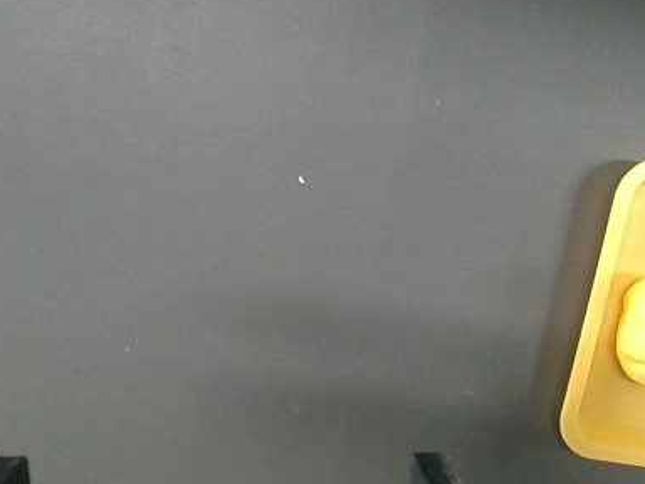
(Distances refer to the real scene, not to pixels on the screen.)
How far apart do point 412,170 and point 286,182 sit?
10.7cm

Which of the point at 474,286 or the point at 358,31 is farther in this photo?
the point at 474,286

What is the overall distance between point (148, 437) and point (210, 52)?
34.6 cm

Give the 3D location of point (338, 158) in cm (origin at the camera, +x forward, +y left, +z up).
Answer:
(55.5, -1.2, 7.0)

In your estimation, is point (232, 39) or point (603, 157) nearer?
point (232, 39)

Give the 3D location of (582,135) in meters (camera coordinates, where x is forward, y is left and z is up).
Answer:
(0.568, -0.217, 0.090)

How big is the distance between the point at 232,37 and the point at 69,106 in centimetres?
14.8

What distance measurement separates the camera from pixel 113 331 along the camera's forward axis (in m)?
0.564

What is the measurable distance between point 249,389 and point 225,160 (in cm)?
20.5

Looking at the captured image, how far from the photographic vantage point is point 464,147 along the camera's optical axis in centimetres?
56.2

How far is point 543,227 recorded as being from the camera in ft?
1.898

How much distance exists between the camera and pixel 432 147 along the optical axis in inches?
22.05

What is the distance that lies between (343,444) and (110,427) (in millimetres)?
214

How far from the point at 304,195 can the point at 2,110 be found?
0.872 ft

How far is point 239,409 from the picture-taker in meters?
0.585

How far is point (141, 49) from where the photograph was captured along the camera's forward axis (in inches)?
20.81

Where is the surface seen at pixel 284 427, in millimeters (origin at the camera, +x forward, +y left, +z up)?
(590, 35, -169)

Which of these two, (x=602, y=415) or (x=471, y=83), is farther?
(x=602, y=415)

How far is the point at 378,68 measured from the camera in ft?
1.793

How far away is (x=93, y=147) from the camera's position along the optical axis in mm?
538

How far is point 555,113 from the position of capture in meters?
0.563
